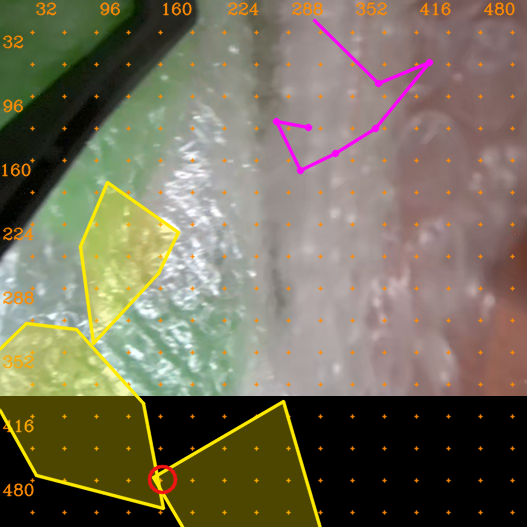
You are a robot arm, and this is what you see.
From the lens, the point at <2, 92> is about 9.5 centimetres away.
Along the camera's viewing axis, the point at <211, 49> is 11.0 centimetres out.
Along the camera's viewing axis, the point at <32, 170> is 9.4 centimetres out.
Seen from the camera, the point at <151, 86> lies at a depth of 11.0 centimetres.
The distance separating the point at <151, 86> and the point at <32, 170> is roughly 3.0 centimetres.
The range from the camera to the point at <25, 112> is 9.6 centimetres.
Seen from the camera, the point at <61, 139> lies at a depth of 9.7 centimetres.
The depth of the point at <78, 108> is 9.8 centimetres.
